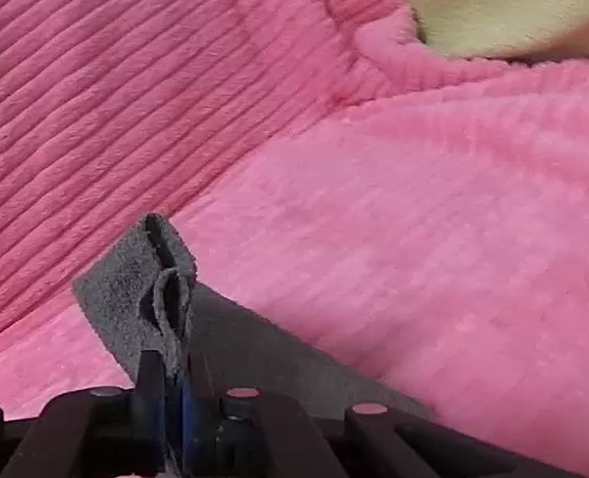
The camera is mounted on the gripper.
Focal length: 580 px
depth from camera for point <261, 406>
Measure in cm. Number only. 9.2
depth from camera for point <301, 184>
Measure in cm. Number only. 43.3
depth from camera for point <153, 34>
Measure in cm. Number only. 46.1
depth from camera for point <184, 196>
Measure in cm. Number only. 50.1
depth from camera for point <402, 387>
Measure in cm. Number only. 22.6
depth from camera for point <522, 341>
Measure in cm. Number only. 21.2
